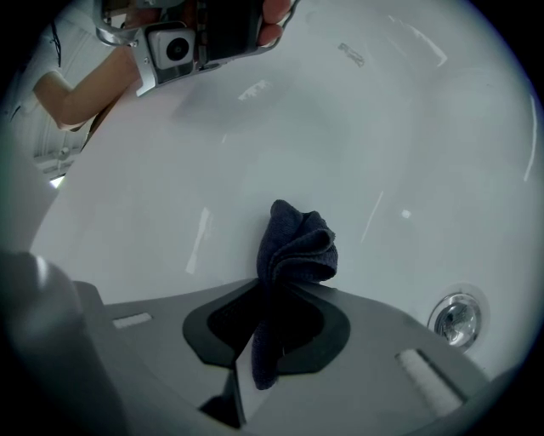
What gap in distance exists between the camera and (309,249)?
10.0 cm

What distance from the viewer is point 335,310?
2.13 inches

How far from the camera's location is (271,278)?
0.316 ft
